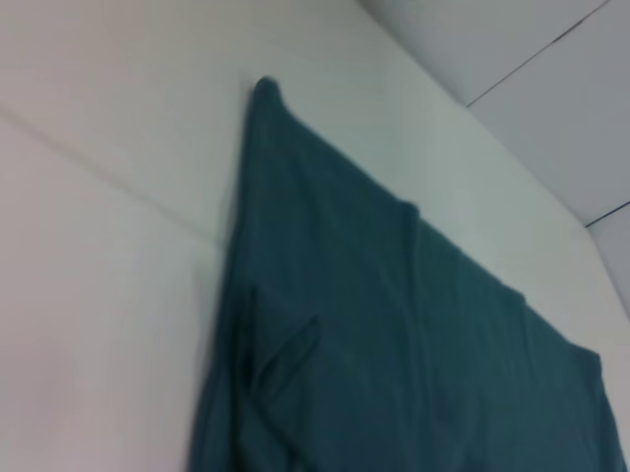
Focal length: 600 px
The point at (x=406, y=156): less than 80 centimetres from camera? (Y/N) Answer: Y.
The point at (x=94, y=117): less than 17 centimetres from camera? (Y/N) Answer: N.
The point at (x=190, y=329): less than 10 centimetres from camera? (Y/N) Answer: N.
The point at (x=290, y=344): less than 70 centimetres from camera? (Y/N) Answer: Y.
The point at (x=164, y=440): less than 50 centimetres from camera? (Y/N) Answer: Y.
